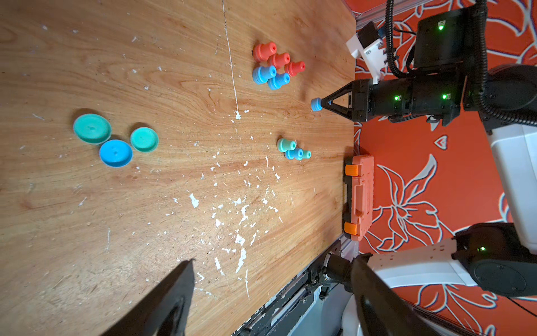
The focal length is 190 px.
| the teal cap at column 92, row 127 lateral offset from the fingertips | left: 0.171 m |
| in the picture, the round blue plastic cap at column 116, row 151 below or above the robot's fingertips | above |
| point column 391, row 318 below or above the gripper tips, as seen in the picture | below |
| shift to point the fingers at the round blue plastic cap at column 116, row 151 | left: 0.160 m and up: 0.011 m |
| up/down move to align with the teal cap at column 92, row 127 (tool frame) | up: 0.035 m |
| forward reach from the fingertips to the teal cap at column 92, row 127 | 0.112 m |
